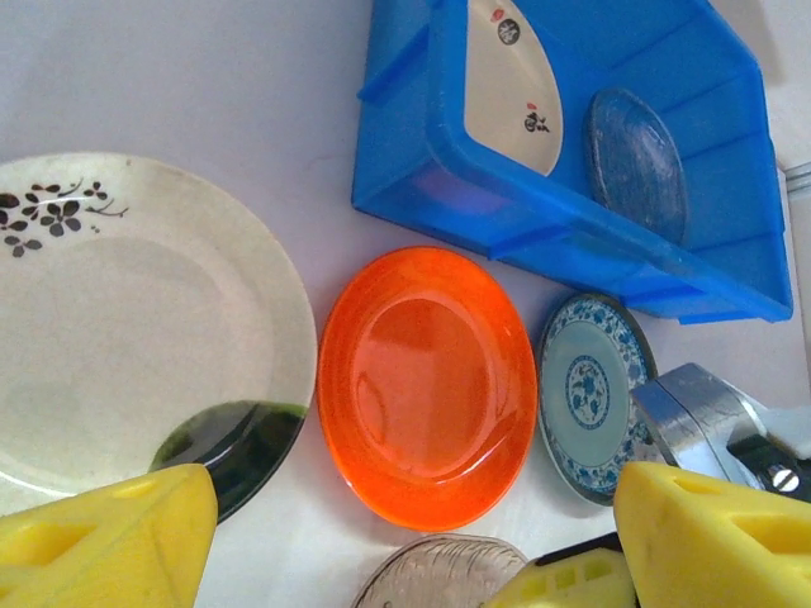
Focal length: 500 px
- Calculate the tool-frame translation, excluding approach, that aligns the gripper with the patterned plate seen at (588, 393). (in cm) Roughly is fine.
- Right 13 centimeters / down 15 centimeters
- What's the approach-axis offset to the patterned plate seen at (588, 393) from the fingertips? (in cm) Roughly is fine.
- 23 centimeters
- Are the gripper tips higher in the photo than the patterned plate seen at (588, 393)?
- No
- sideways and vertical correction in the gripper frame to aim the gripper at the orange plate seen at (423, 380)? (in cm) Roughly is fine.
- Right 1 centimeter / down 9 centimeters
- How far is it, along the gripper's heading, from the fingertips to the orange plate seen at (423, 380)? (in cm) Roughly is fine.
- 16 centimeters
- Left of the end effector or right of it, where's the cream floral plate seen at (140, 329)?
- Left
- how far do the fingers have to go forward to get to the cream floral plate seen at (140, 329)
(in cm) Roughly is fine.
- 10 centimeters
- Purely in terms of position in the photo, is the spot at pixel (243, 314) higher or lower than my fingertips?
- Higher
